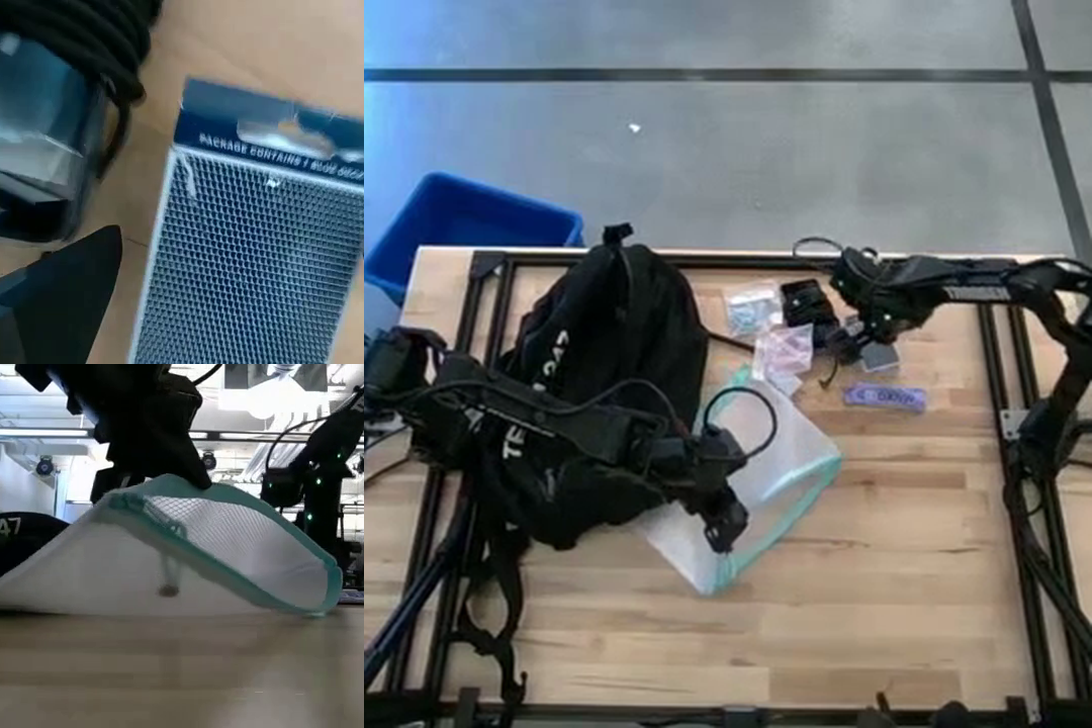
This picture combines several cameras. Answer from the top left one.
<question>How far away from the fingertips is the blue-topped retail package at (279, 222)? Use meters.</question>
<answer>0.024 meters</answer>
